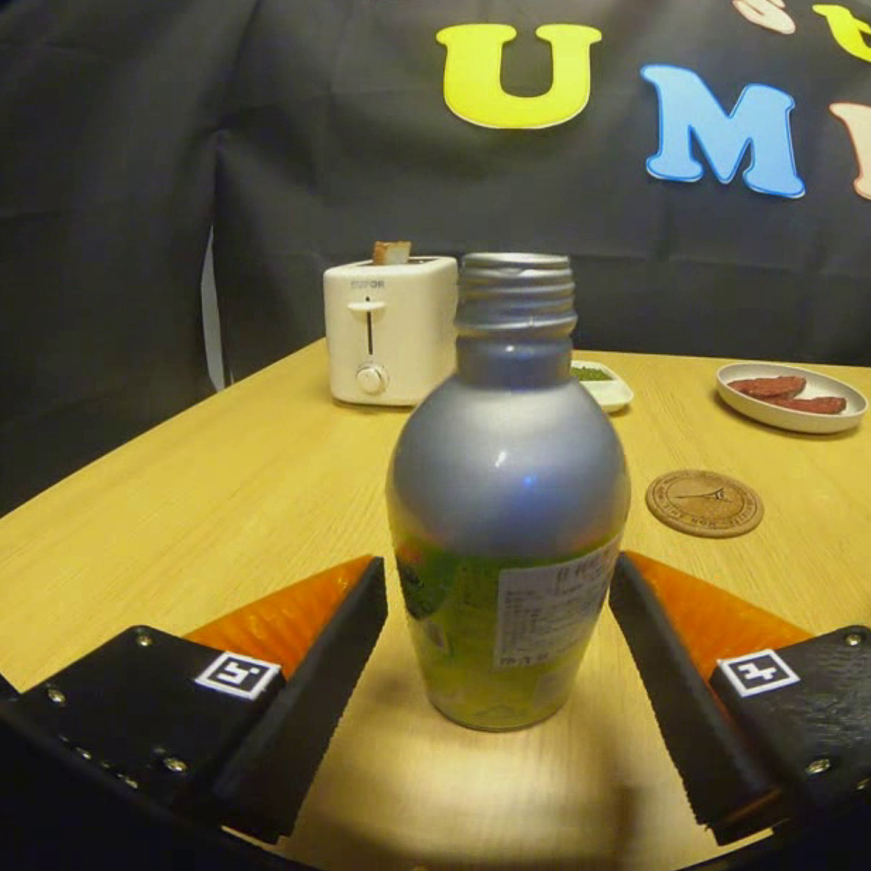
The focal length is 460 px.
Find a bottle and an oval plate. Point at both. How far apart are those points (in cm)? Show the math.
Bottle: pixel (506, 493), depth ≈ 9.2 cm
Oval plate: pixel (826, 414), depth ≈ 41.6 cm
Difference across the image ≈ 35.3 cm
Depth difference = 41.6 - 9.2 = 32.4 cm
Straight-line distance = sqrt(difference across the image^2 + depth difference^2) = sqrt(35.3^2 + 32.4^2) = 47.9 cm
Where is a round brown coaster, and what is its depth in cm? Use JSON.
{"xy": [703, 503], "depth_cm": 29.0}
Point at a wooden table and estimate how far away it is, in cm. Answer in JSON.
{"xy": [220, 506], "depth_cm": 27.5}
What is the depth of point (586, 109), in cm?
65.9
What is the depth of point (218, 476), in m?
0.311
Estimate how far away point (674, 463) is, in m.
0.356
